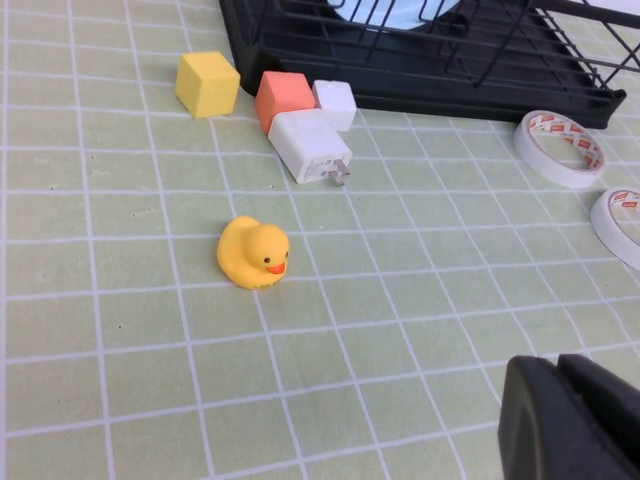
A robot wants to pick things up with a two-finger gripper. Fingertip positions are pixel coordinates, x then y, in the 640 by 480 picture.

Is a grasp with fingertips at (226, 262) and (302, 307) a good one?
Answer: No

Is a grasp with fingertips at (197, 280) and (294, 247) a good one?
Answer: Yes

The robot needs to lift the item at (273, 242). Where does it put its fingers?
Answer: [[219, 209], [287, 310]]

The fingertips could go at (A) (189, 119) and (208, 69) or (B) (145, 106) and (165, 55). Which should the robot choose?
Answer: A

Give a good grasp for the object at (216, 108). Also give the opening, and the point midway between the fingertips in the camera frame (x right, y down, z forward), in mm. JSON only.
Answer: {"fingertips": [[154, 97], [245, 87]], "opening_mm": 80, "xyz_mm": [-91, -126, 485]}

